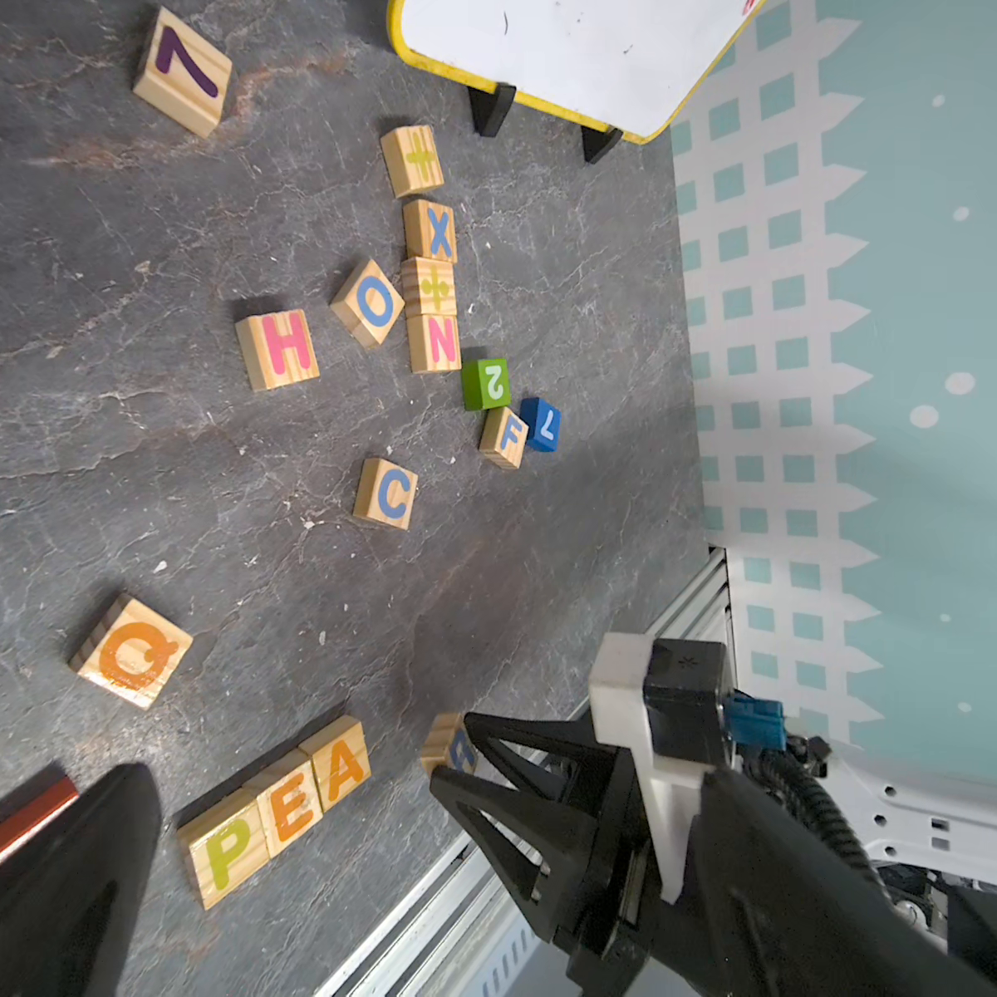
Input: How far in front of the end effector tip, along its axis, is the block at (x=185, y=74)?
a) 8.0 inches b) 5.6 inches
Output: a
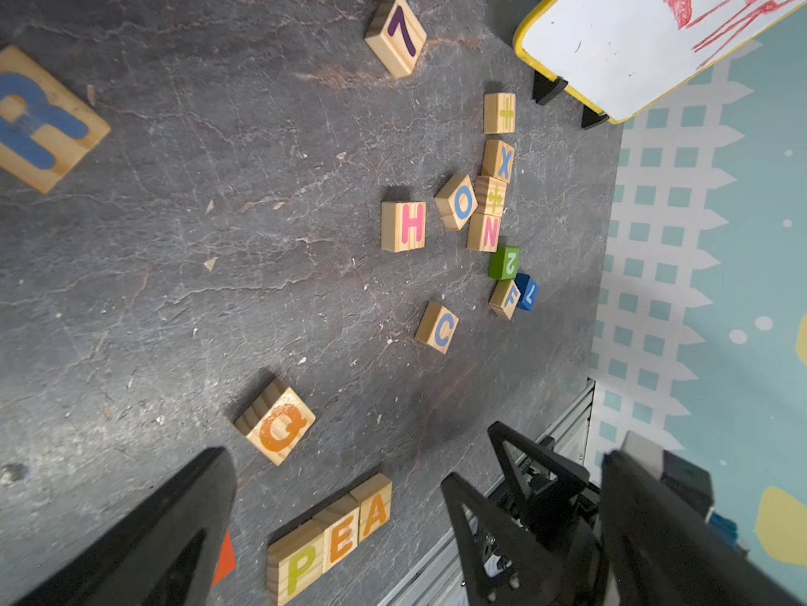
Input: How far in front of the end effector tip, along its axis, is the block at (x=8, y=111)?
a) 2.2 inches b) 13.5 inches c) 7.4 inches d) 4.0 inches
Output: a
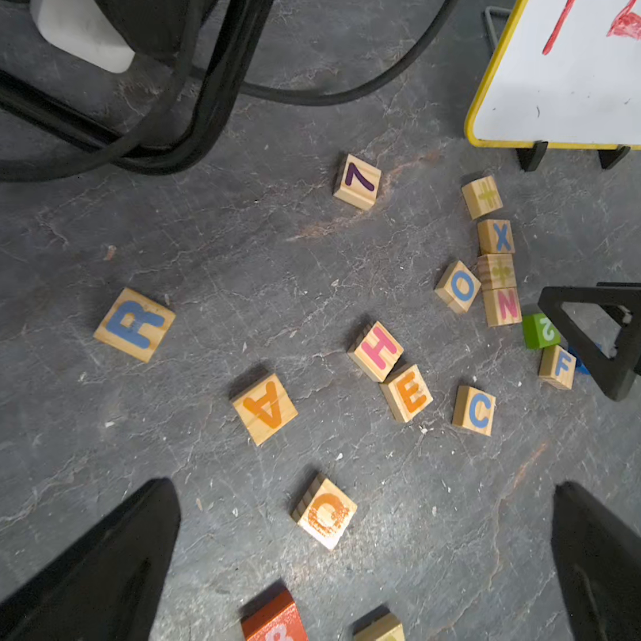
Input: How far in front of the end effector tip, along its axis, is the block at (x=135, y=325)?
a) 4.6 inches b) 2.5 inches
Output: a
